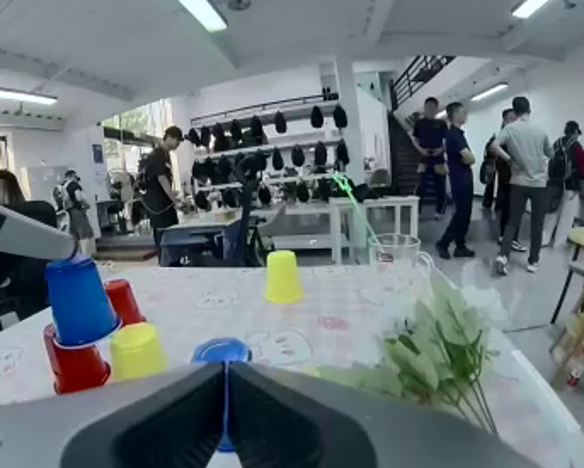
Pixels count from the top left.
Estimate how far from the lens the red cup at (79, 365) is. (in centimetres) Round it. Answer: About 19 centimetres
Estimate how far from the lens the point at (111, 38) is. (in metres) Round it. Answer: About 1.96 metres
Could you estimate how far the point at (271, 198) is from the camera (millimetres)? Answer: About 3334 millimetres
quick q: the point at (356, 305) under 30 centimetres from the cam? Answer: No
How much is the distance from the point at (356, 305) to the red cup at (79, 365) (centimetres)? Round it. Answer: About 39 centimetres
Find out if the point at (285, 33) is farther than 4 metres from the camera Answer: No
